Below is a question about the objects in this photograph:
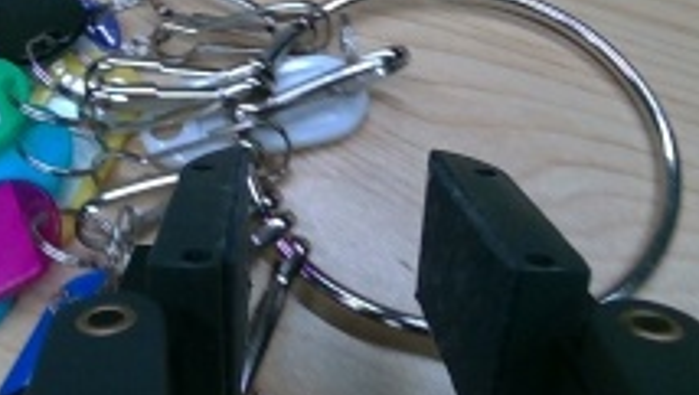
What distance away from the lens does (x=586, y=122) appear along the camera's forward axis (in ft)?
0.510

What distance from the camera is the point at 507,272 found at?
7.4 centimetres

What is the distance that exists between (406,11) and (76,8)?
0.244 ft

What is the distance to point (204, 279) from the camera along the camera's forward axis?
0.234ft

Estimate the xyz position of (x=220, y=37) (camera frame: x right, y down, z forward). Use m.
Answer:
(-0.029, -0.036, 0.157)

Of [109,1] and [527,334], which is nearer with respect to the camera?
[527,334]

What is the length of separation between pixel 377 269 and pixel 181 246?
0.067m

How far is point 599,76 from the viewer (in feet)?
0.529

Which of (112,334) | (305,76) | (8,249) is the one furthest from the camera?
(305,76)

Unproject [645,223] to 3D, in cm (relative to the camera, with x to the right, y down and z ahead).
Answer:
(5.7, 0.5, 14.5)

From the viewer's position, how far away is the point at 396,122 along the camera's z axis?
152 mm

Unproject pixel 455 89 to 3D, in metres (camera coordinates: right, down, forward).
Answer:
(0.023, -0.024, 0.157)

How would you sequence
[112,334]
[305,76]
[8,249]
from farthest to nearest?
[305,76] → [8,249] → [112,334]

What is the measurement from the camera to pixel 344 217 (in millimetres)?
141

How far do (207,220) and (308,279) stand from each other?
5.5cm

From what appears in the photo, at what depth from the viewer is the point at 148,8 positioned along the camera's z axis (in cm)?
16.3

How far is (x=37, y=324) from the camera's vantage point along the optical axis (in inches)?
4.90

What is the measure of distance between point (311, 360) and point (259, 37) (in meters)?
0.072

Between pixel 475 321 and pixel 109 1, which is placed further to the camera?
pixel 109 1

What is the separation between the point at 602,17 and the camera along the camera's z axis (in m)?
0.169

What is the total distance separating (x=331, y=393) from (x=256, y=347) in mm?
15

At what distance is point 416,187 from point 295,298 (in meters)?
0.034
